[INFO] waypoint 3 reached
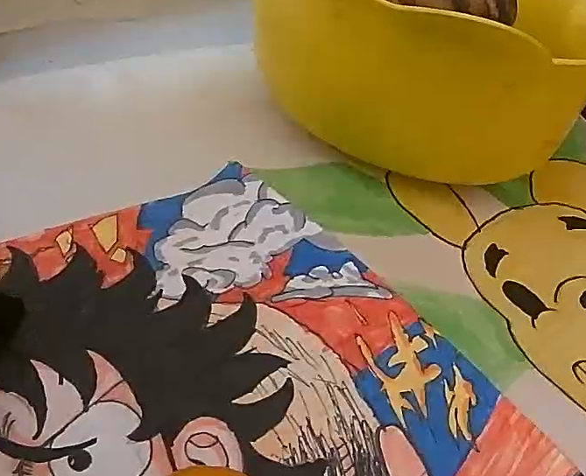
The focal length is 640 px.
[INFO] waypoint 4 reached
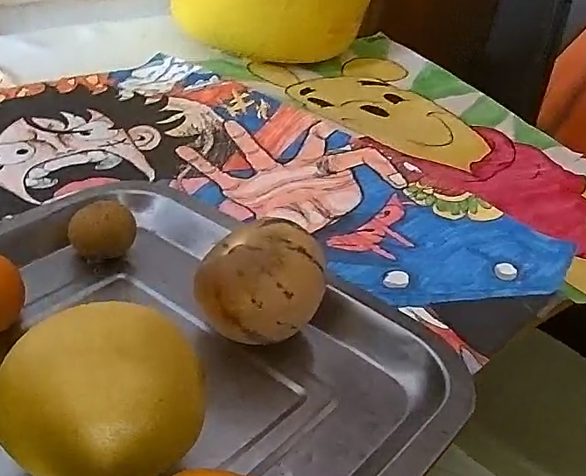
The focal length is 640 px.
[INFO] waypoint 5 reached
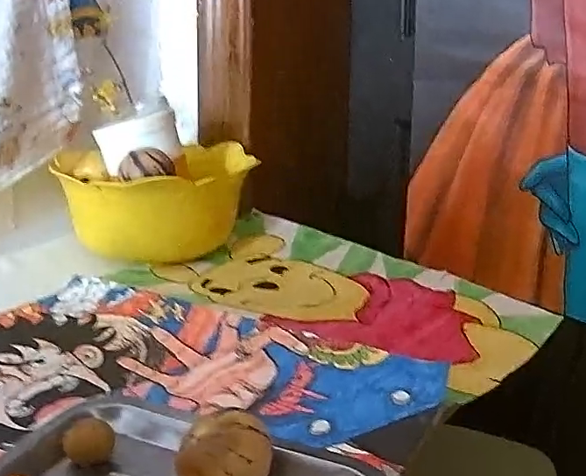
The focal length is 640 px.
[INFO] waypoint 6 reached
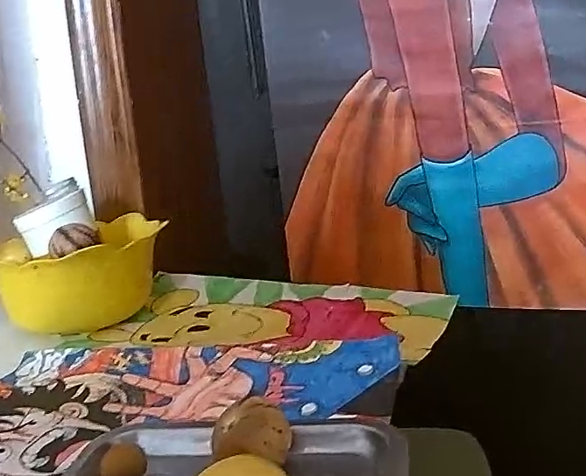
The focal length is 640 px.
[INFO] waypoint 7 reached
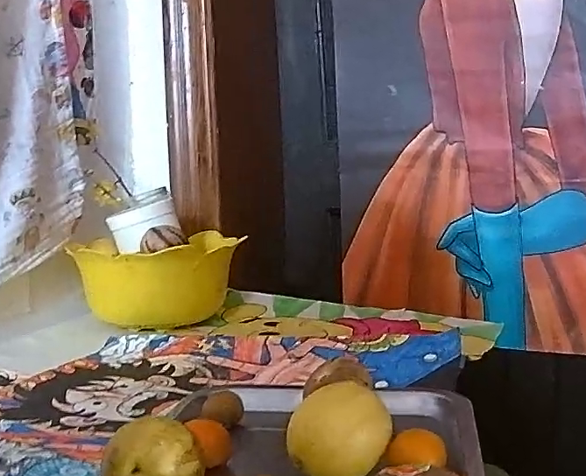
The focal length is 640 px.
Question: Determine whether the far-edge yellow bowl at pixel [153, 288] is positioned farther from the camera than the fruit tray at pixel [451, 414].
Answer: yes

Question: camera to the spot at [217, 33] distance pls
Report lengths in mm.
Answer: 906 millimeters

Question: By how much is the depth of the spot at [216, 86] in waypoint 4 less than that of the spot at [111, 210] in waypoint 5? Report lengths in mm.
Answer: 147 millimeters

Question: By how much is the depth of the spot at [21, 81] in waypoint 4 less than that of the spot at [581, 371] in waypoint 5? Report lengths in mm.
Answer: 345 millimeters

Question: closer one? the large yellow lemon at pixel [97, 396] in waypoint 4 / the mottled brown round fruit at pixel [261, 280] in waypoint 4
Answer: the large yellow lemon

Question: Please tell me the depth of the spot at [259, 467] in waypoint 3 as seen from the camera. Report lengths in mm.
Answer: 179 millimeters

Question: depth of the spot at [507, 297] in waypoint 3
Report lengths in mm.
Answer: 266 millimeters

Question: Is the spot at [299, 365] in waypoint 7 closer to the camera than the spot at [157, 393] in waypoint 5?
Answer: no

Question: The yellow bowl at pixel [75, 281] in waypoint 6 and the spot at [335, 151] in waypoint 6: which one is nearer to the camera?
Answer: the yellow bowl at pixel [75, 281] in waypoint 6

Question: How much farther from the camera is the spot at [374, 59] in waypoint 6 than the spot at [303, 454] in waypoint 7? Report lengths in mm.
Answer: 577 millimeters

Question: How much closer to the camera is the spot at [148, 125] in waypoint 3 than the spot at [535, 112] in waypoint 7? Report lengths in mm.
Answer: 632 millimeters

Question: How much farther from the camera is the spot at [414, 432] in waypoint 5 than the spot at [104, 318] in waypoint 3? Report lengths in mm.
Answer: 139 millimeters

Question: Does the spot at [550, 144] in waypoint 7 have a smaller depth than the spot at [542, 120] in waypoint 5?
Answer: no

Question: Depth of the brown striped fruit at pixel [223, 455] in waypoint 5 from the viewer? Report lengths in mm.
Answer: 292 millimeters

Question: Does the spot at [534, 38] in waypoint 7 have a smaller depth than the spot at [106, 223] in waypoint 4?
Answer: no

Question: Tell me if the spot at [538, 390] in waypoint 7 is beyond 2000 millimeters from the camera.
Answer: no

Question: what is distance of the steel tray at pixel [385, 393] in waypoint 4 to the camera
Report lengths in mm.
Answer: 237 millimeters

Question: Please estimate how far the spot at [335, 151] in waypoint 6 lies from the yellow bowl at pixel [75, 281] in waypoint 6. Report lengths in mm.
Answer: 462 millimeters

